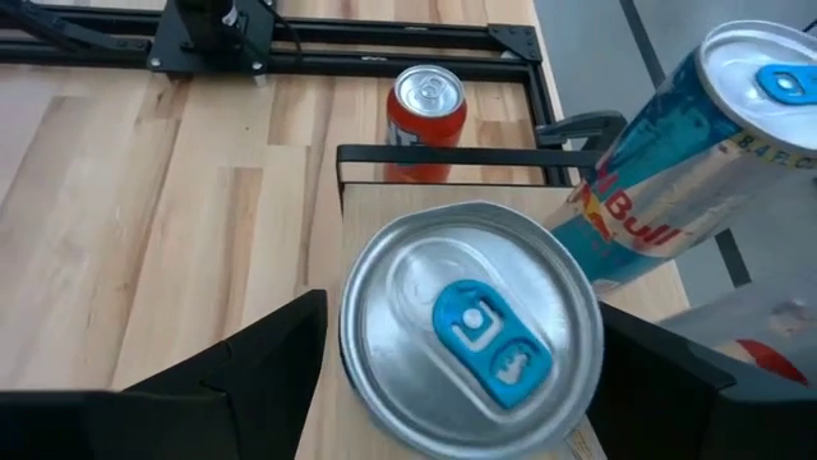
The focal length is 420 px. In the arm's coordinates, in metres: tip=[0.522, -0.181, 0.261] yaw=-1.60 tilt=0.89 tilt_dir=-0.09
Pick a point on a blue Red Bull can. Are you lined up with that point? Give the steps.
Blue Red Bull can: at (691, 166)
Spot straight below the gripper: (446, 304)
Offset right in the image ≈ 0.079 m
Offset up in the image ≈ 0.045 m
Image right, in the arm's axes = (cos(yaw), sin(yaw)) = (cos(-1.60), sin(-1.60)) = (-0.029, -1.000)
Image up, in the arm's axes = (-sin(yaw), cos(yaw)) = (1.000, -0.029)
Move = offset right × image right + offset up × image up = 0.079 × (-0.029, -1.000) + 0.045 × (1.000, -0.029) = (0.043, -0.080) m
New position = tip + move = (0.522, -0.181) + (0.043, -0.080) = (0.565, -0.261) m
Length of the move = √(0.043² + (-0.080)²) = 0.091 m
Lined up (within 0.02 m)? 0.091 ≥ 0.02, so no
